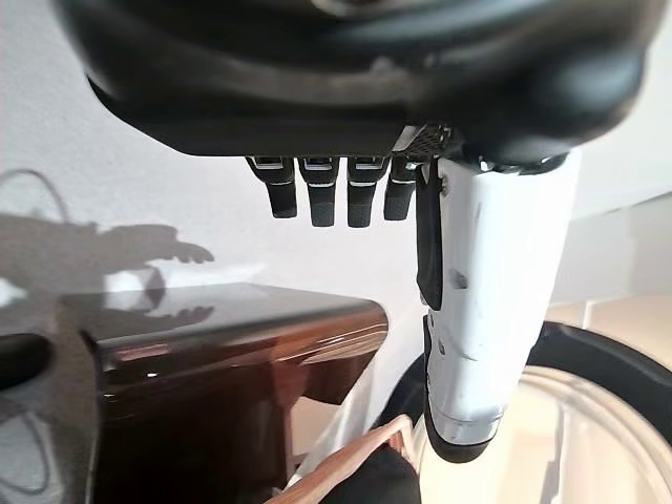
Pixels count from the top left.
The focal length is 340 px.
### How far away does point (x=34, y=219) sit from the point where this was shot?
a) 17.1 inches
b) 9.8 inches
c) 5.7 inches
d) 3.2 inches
a) 17.1 inches

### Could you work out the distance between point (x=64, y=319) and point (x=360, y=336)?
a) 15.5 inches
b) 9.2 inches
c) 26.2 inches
a) 15.5 inches

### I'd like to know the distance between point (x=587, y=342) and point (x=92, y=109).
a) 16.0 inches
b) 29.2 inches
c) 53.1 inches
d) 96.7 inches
b) 29.2 inches

